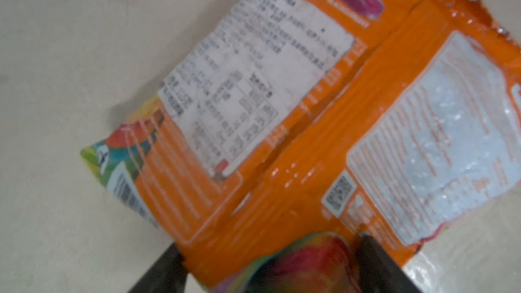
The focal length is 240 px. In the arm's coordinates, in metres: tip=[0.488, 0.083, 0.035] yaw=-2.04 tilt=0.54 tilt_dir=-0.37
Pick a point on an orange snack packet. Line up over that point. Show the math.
Orange snack packet: at (359, 110)
Spot straight below the gripper: (274, 238)
Offset right in the image ≈ 0.028 m
Offset up in the image ≈ 0.050 m
Image right, in the arm's axes = (cos(yaw), sin(yaw)) = (cos(-2.04), sin(-2.04)) = (-0.452, -0.892)
Image up, in the arm's axes = (-sin(yaw), cos(yaw)) = (0.892, -0.452)
Move = offset right × image right + offset up × image up = 0.028 × (-0.452, -0.892) + 0.050 × (0.892, -0.452) = (0.032, -0.048) m
Goal = tip + move = (0.488, 0.083) + (0.032, -0.048) = (0.520, 0.035) m
Distance to move = √(0.032² + (-0.048)²) = 0.058 m
Lined up before moving (within 0.02 m)? 0.058 ≥ 0.02, so no
